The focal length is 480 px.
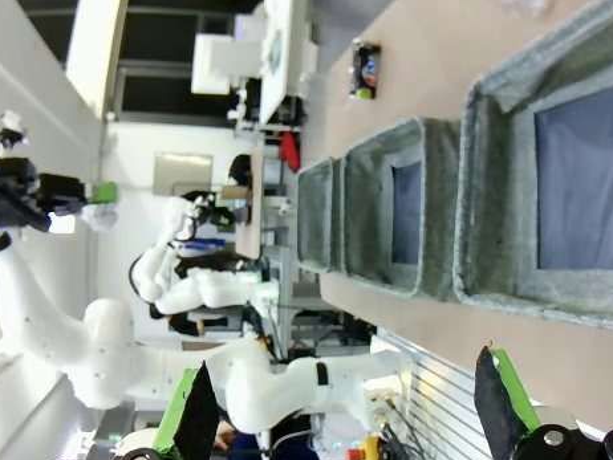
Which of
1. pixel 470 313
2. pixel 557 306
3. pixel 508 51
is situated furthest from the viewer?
pixel 470 313

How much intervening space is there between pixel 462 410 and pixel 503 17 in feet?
2.137

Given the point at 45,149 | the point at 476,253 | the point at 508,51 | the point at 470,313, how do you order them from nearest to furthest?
1. the point at 476,253
2. the point at 508,51
3. the point at 470,313
4. the point at 45,149

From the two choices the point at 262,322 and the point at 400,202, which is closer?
the point at 400,202

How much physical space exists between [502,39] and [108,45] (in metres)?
5.954

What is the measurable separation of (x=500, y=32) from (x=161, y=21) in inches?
239.89

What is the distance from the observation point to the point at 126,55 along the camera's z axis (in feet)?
18.867

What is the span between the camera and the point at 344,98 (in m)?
1.101

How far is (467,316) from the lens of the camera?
22.37 inches

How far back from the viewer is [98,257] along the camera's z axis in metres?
5.988

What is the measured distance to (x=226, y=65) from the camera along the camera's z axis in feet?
15.513

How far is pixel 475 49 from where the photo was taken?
565 mm

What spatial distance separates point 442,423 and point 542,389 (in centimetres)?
49.1

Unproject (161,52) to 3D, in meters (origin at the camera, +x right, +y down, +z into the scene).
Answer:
(-1.888, -2.295, 5.797)

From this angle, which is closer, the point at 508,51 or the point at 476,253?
the point at 476,253

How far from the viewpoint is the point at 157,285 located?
2.371 m

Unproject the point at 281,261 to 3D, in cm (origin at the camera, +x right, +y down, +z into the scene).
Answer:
(-12.1, 15.6, 237.6)

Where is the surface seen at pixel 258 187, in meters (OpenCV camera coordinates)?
(-0.254, -0.222, 2.524)

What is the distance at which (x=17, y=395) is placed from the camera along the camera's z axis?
2951mm

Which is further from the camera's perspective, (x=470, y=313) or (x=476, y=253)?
(x=470, y=313)

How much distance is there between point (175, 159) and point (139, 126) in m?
0.675

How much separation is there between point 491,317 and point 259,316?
2.088 metres

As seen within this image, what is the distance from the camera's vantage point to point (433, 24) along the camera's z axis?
674 millimetres
